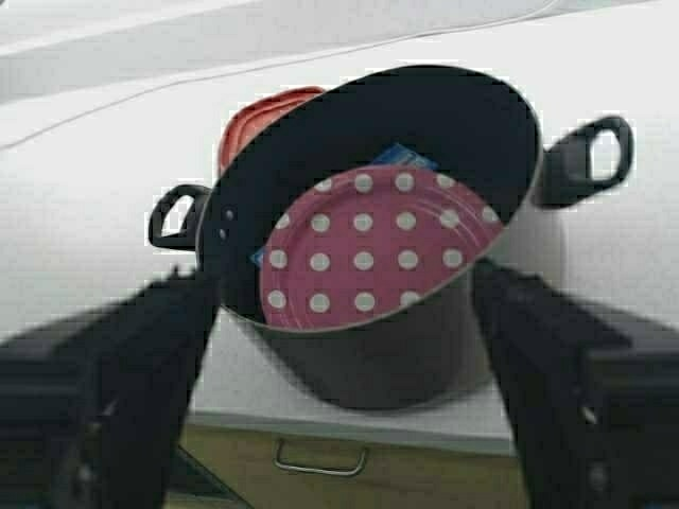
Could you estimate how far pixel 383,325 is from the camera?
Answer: 0.427 meters
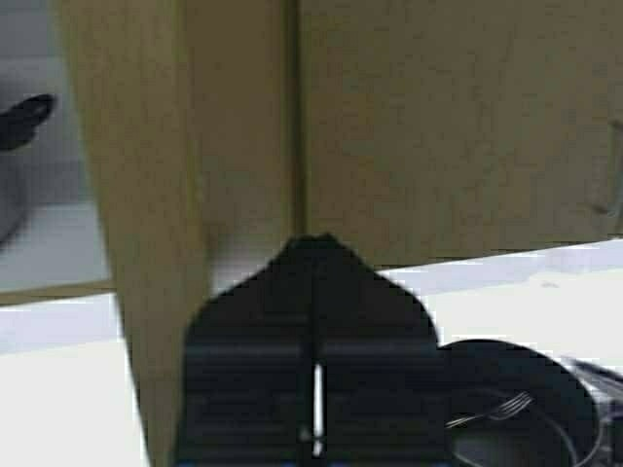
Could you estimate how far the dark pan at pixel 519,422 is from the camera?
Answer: 0.888 meters
